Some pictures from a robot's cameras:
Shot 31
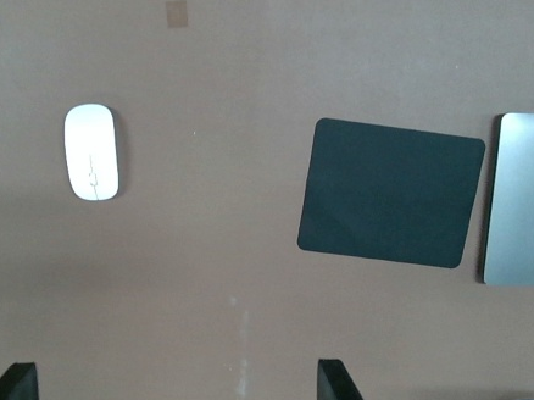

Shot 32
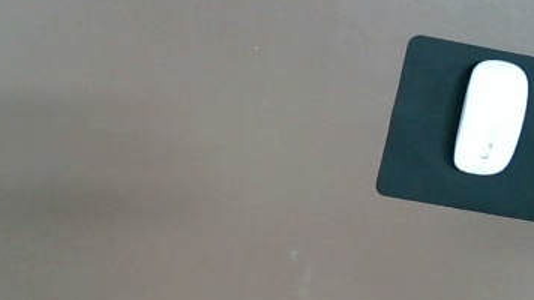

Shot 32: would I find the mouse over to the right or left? Right.
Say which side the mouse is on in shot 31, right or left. Left.
